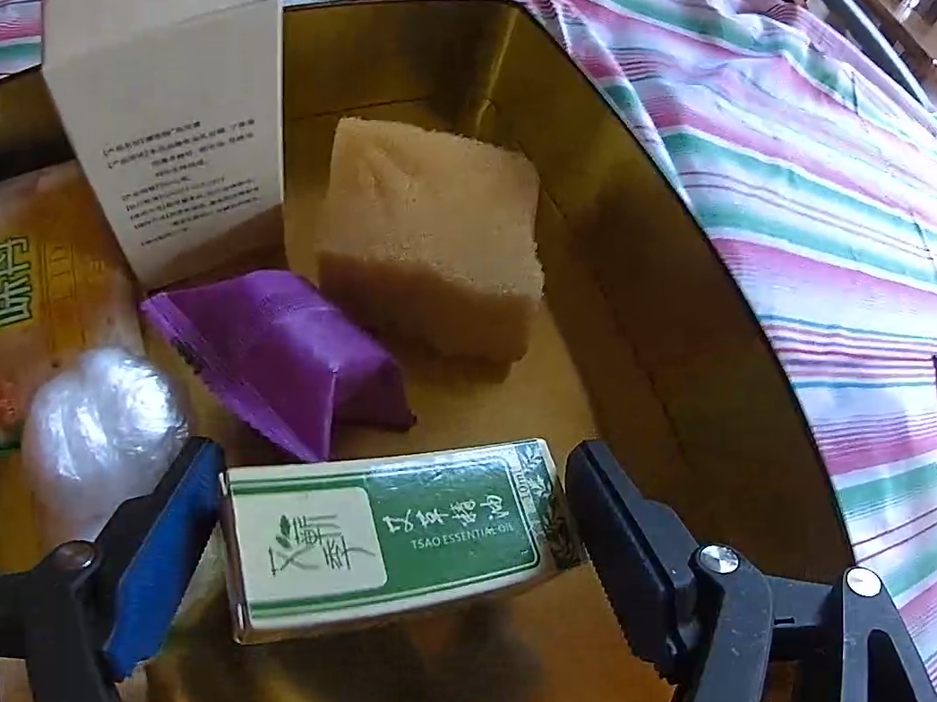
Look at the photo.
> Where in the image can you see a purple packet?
(282,350)
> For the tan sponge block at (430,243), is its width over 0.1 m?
no
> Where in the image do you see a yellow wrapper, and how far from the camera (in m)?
(49,287), 0.141 m
